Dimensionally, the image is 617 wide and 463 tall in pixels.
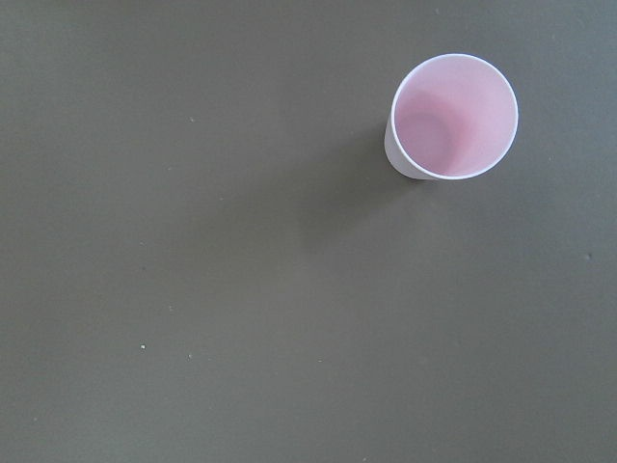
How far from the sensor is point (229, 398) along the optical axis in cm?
34.8

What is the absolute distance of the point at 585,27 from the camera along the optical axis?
350 mm

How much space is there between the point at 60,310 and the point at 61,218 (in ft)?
0.233

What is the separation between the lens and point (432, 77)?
29.6cm

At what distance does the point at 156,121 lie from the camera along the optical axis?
1.136 ft

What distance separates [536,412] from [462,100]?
0.807ft

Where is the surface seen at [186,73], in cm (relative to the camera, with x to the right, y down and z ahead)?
(-9.4, -12.4, 34.6)

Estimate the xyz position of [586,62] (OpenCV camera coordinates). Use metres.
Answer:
(0.218, -0.135, 0.350)

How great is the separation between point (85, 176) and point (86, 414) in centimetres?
18.5

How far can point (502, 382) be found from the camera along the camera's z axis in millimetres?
350

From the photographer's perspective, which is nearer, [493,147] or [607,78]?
[493,147]

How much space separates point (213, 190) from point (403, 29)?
0.193 m

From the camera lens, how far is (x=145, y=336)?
0.348 meters

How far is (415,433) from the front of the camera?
0.349m

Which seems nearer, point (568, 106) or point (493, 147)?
point (493, 147)

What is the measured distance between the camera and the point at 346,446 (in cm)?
34.9

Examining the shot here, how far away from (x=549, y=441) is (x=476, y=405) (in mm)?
64

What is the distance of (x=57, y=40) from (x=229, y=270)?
222 mm

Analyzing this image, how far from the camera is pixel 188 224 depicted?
13.67 inches

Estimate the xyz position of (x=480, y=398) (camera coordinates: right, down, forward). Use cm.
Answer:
(13.4, 12.8, 35.0)
